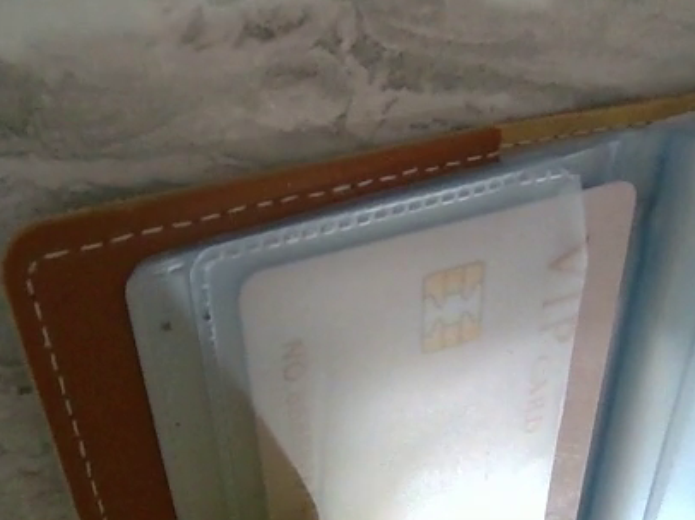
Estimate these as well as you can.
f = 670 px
[request] How far would I have to move to get from the spot at pixel [651, 72] to the spot at pixel [64, 257] in a straight line (inches)? Format: JSON
[reply] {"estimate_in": 3.1}
[request] Camera-to-spot at pixel [596, 168] range (inches)? Format: JSON
[reply] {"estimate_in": 3.6}
[request] Estimate how far from the lens the spot at pixel [64, 257] is. (Unit: inches) Format: JSON
[reply] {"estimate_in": 2.6}
[request] Say how far the spot at pixel [550, 118] is from the spot at pixel [663, 382]. (Unit: inches) Format: JSON
[reply] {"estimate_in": 2.0}
[request] What distance is the spot at pixel [603, 365] from the camera at (inches)? Format: JSON
[reply] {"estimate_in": 4.2}
[request] distance camera the spot at pixel [663, 382]
(Unit: inches) Format: JSON
[reply] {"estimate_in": 4.3}
[request] Estimate the true distance between the spot at pixel [603, 365] and the spot at pixel [596, 168]. (Unit: inches) Format: JSON
[reply] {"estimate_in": 1.3}
[request] I want to know how far the spot at pixel [651, 72] is from the camera. (Unit: inches) Format: JSON
[reply] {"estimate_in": 3.7}
